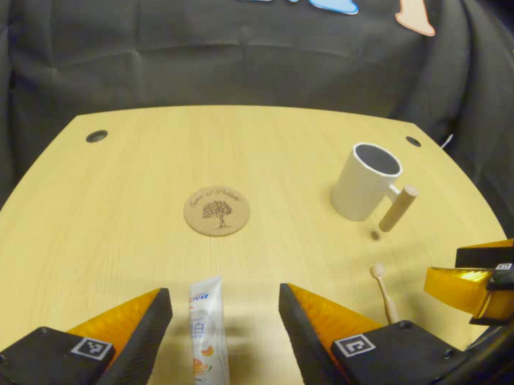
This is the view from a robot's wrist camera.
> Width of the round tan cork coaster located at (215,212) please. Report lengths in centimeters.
Side to side, the width of the round tan cork coaster located at (215,212) is about 10.6 centimeters.
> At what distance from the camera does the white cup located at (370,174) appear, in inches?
The estimated depth of the white cup located at (370,174) from the camera is 11.1 inches.
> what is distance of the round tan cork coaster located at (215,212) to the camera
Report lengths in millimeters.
From the viewpoint of this photo, the round tan cork coaster located at (215,212) is 366 millimeters away.
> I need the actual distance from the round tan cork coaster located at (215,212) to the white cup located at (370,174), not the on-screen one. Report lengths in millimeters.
The distance of the round tan cork coaster located at (215,212) from the white cup located at (370,174) is about 246 millimeters.
